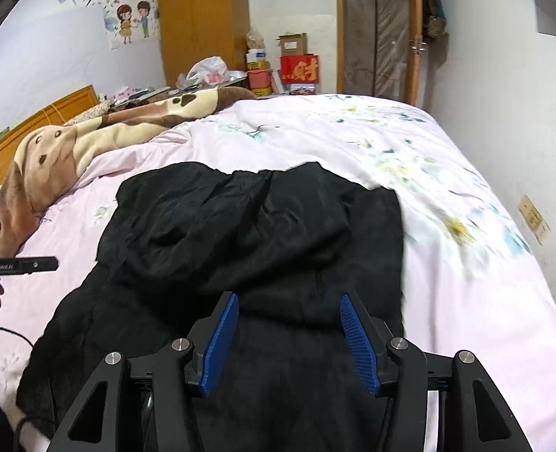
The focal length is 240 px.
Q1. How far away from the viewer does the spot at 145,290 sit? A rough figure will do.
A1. 220 millimetres.

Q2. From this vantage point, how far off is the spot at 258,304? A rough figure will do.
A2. 230 millimetres.

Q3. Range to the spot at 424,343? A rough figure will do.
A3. 199 millimetres.

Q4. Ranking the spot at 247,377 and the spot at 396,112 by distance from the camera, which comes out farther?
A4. The spot at 396,112.

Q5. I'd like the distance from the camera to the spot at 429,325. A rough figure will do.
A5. 211 millimetres.

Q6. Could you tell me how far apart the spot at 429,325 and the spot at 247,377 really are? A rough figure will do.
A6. 202 millimetres.

